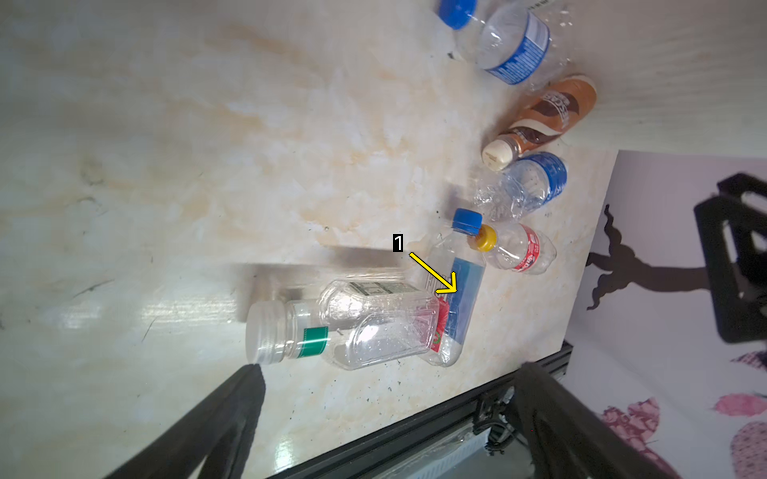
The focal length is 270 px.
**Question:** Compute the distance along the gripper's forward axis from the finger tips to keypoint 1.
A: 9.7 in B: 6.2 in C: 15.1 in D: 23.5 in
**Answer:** B

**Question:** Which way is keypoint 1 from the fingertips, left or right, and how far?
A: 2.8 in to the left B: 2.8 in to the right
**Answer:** B

